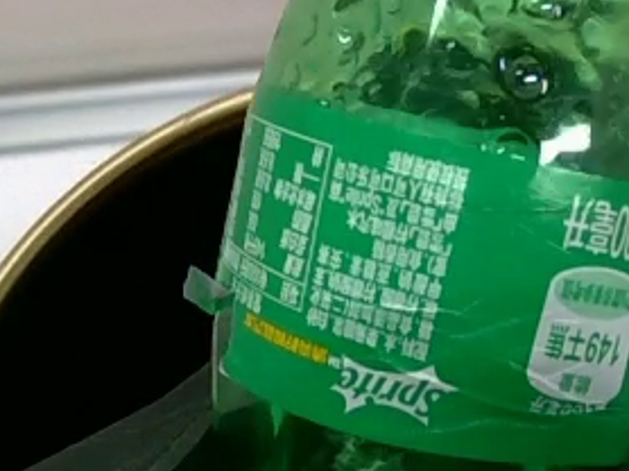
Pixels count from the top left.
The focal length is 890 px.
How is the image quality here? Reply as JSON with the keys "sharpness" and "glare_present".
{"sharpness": "somewhat blurry", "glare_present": true}
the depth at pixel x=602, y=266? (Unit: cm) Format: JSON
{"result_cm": 8.1}
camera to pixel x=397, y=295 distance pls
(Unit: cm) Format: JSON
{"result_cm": 8.3}
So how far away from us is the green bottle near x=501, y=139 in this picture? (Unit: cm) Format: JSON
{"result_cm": 8.1}
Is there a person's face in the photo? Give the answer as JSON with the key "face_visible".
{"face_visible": false}
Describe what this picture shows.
A green plastic Sprite bottle with an upside-down label of Chinese text is seen up close, beside a dark round opening with a gold-coloured rim.
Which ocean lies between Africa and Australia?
The Indian Ocean lies between Africa and Australia.
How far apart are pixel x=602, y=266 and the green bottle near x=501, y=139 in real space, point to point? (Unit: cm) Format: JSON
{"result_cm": 1.5}
